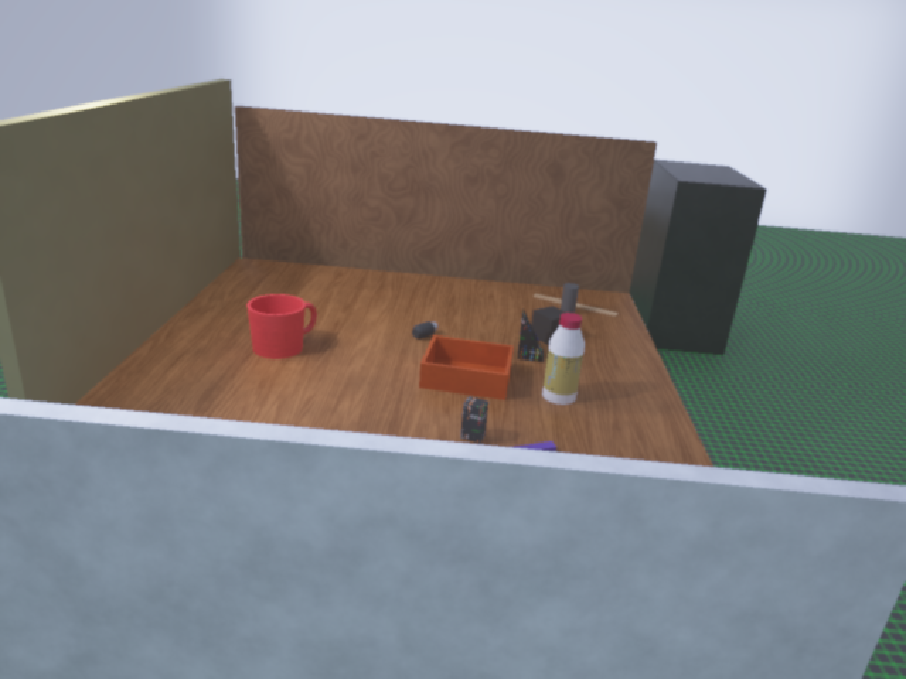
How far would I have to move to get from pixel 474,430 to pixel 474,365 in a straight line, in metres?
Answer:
0.218
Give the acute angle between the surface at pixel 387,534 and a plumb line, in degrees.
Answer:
0
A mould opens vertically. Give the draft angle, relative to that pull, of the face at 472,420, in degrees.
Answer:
0
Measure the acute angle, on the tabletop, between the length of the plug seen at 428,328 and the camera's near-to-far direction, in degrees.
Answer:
40
